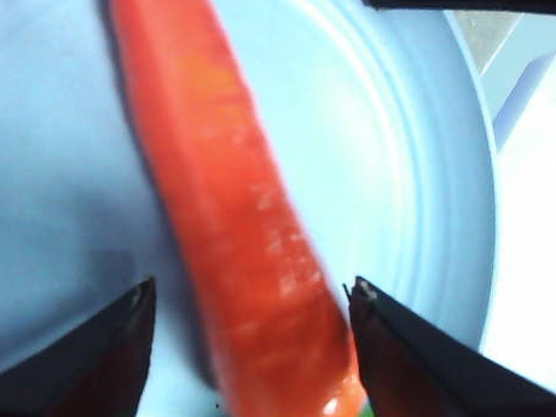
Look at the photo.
In the wrist-mounted camera's frame, is an up or a down shift needed to point at the carrot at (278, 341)?
1. up
2. down
=> 2
Checking: how far is the carrot from my camera right now?
1. 45 cm
2. 13 cm
3. 7 cm
4. 24 cm
=> 2
